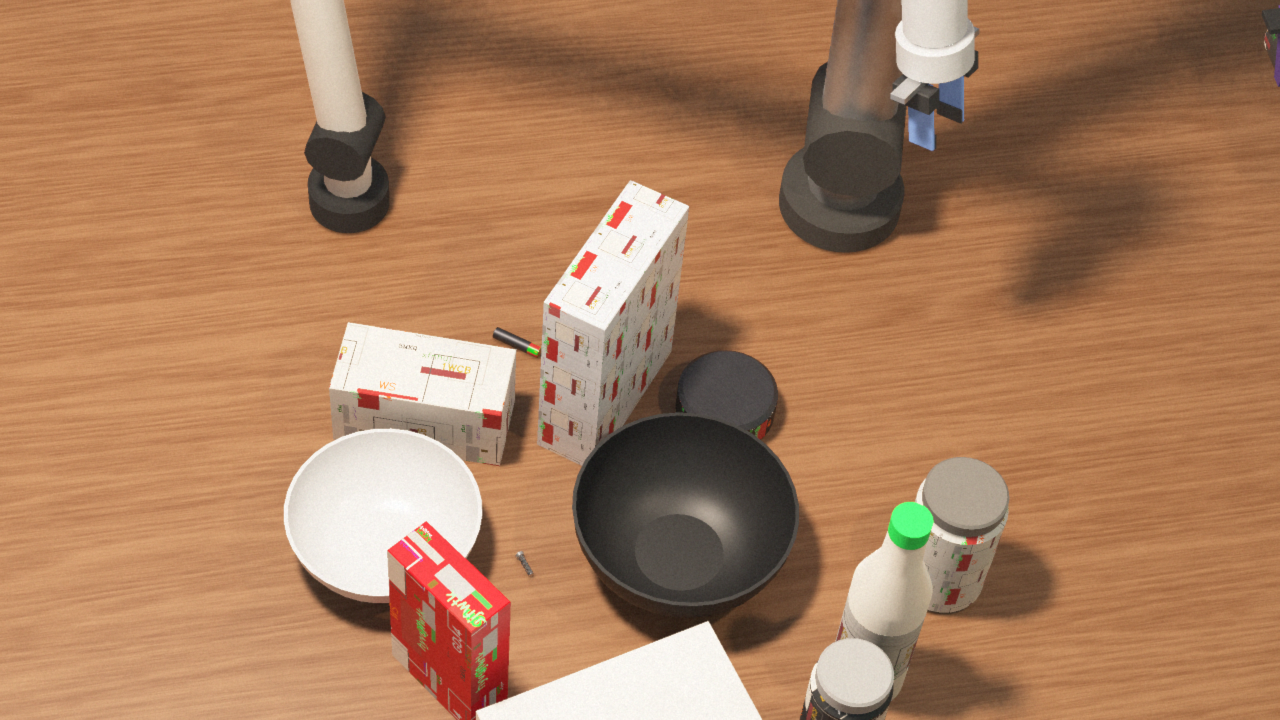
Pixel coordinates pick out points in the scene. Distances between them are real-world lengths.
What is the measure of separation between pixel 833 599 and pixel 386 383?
40.3 centimetres

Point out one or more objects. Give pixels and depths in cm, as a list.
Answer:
- bottle (892, 590): 167.0 cm
- can (729, 390): 192.5 cm

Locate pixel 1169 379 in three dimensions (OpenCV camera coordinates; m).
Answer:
(0.465, 0.017, 2.005)

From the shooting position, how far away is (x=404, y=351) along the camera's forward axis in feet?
6.160

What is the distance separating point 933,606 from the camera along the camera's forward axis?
1839mm

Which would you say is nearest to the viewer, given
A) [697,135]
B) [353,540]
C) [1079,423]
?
[353,540]

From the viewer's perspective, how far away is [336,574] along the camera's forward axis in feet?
5.986

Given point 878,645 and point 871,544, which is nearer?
point 878,645

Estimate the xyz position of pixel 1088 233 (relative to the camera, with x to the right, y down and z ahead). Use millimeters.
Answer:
(412, -116, 2097)

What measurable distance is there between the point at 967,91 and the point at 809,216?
0.255 m

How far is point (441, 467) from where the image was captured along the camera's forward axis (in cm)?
186.0

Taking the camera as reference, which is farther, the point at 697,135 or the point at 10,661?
the point at 697,135

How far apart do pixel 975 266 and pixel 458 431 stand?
0.512 m

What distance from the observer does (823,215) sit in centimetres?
204.4

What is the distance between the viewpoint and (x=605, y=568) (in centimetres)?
182.8

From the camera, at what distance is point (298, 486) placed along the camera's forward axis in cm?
182.7

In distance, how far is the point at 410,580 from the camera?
5.468 ft

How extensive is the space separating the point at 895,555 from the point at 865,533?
247mm
